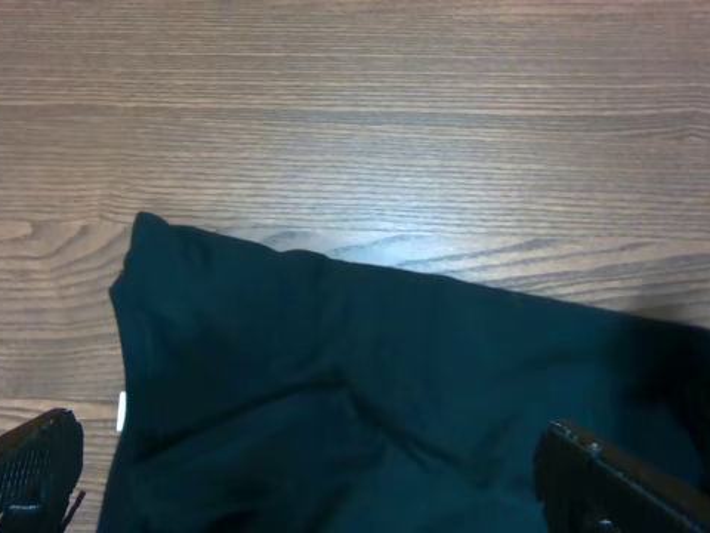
distance from camera to the spot at [471, 483]? Answer in millimeters. Roughly is fine. Spell it out.
=> three hundred twenty-six millimetres
For this image, determine the depth of the spot at [173, 125]. Answer in millimeters. Roughly is fine. Spell it out.
=> three hundred forty millimetres
Say the depth of the spot at [18, 313]. Answer in millimeters. Roughly is fine. Spell it out.
=> three hundred nine millimetres
Depth estimate for the spot at [596, 46], please. Answer in millimeters. Roughly is fine. Spell it out.
=> three hundred eighty-six millimetres
What distance separates the spot at [596, 46] from the spot at [107, 295]? Answer in millimeters. Roughly is fine. Spell it out.
=> four hundred ten millimetres
What's the camera's distance to the spot at [107, 295]? Answer in millimeters. Roughly is fine. Spell it out.
=> three hundred eighteen millimetres
Is the spot at [327, 246] out past 100 millimetres from the camera? Write 1 for yes and 0 for no.
=> 1
What's the camera's distance to the spot at [367, 339]? Answer in millimeters. Roughly is fine. Spell it out.
=> three hundred thirty-one millimetres
